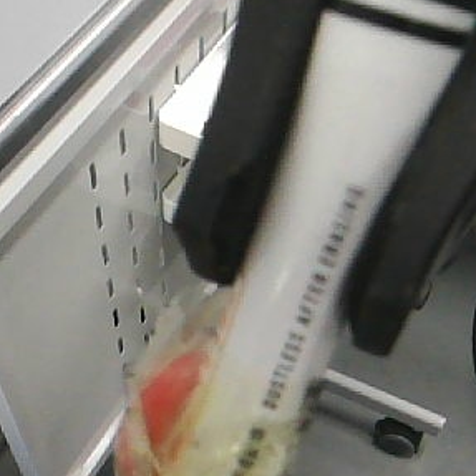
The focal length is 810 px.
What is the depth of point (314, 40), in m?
0.084
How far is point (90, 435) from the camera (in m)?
0.773
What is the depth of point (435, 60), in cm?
8.1
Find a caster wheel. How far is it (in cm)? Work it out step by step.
Location: (402, 442)
Edges: (375, 428), (416, 448)
Size in pixels = sqrt((416 - 375)^2 + (448 - 428)^2) = 46 px
Real size: about 6.5 cm
Distance from the camera = focal length * real size / size in pixels = 810 * 6.5 / 46 = 114.5 cm
